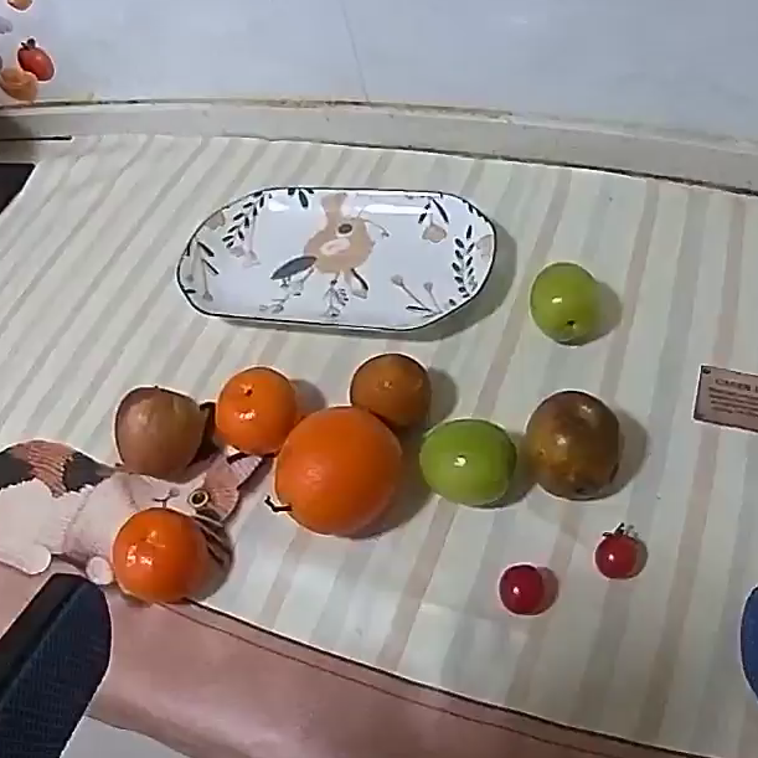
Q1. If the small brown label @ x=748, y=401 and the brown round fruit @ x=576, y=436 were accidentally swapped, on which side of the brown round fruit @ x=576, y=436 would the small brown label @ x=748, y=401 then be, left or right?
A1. left

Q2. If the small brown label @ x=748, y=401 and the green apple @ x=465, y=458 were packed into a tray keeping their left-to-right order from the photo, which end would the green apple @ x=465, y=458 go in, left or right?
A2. left

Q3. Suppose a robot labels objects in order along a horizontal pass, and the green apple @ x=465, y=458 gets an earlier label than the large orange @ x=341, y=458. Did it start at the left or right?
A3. right

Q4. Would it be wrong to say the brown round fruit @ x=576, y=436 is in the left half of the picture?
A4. yes

